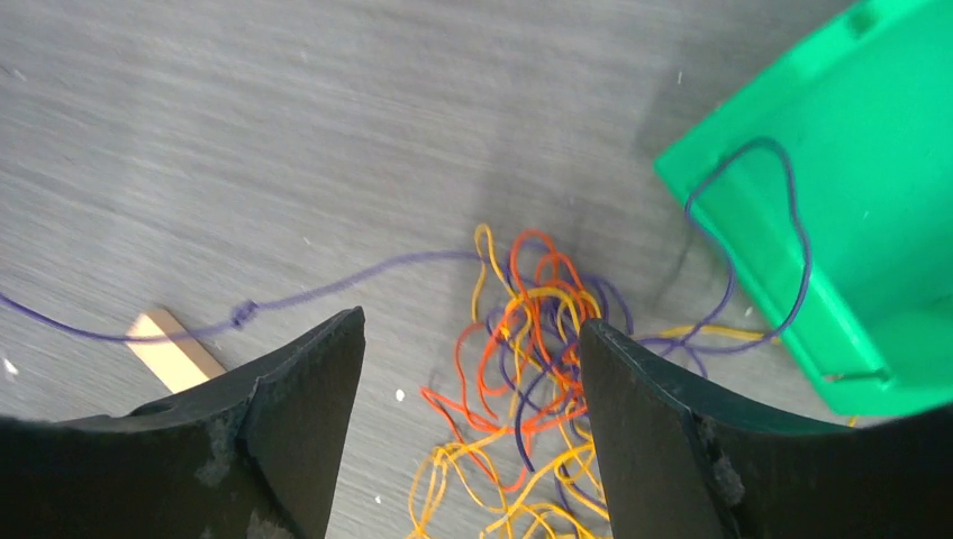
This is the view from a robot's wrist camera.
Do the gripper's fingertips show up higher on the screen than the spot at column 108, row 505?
Yes

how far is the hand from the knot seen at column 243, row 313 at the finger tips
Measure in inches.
Approximately 7.2 inches

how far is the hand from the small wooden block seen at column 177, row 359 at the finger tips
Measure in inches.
Approximately 8.3 inches

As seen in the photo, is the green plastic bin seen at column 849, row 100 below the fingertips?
No

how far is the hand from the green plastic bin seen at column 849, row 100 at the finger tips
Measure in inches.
Approximately 7.3 inches

